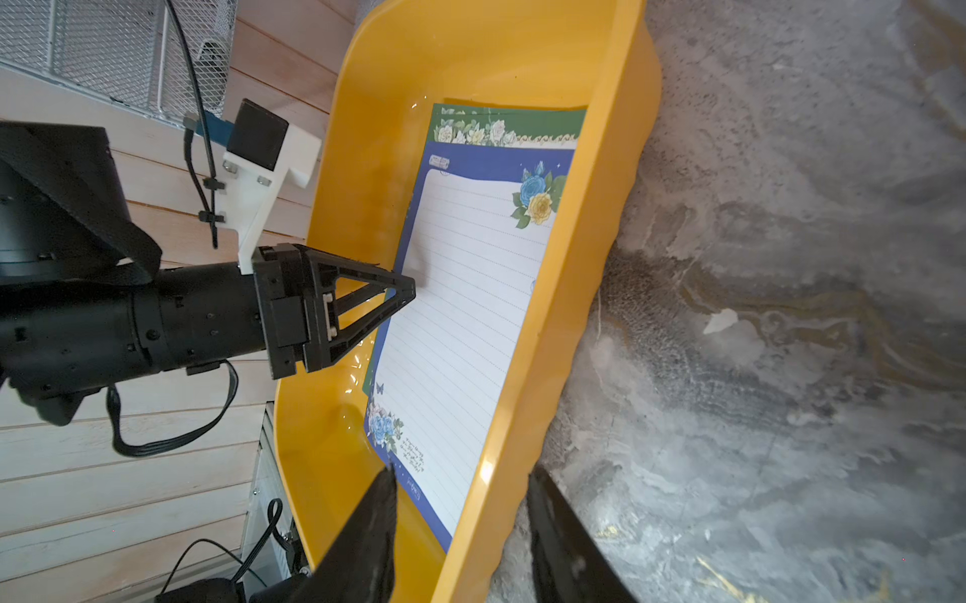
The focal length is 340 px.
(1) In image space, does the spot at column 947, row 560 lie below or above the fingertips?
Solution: In the photo, the spot at column 947, row 560 is below the fingertips.
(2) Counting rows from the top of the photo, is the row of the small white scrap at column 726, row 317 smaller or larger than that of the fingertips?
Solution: The row number is smaller for the small white scrap at column 726, row 317.
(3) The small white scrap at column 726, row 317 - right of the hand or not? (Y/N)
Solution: Y
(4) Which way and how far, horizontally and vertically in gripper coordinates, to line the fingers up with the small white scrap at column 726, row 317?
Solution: Go 0.103 m right and 0.021 m up.
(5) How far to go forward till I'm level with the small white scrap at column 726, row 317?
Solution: About 0.055 m along the axis.
